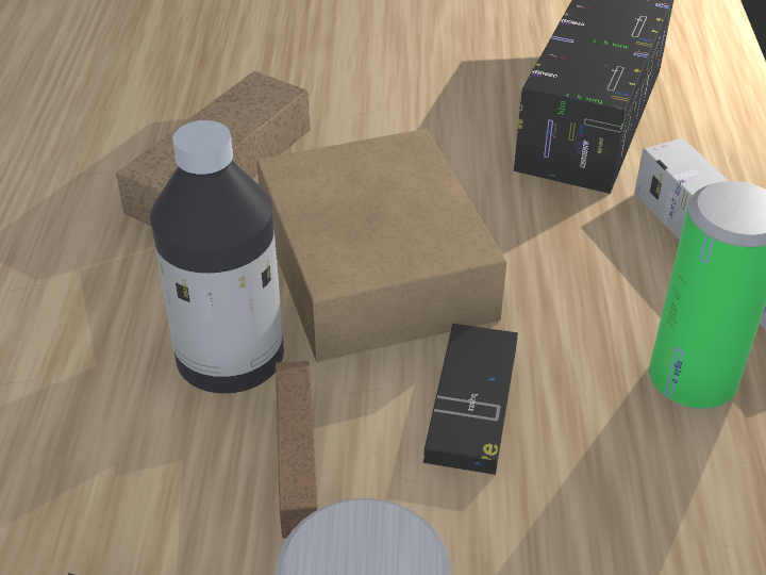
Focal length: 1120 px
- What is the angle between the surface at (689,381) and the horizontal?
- Roughly 90 degrees
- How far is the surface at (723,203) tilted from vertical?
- Roughly 90 degrees
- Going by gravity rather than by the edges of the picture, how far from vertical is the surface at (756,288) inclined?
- Roughly 0 degrees
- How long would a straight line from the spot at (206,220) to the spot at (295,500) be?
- Roughly 15 centimetres
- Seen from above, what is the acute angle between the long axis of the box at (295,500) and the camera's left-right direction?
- Roughly 85 degrees
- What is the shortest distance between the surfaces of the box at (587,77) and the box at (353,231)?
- Roughly 7 centimetres
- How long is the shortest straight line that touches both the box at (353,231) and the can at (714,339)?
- Roughly 10 centimetres
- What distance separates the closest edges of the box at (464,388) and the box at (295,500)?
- Roughly 6 centimetres
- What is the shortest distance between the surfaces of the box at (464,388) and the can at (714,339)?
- Roughly 8 centimetres
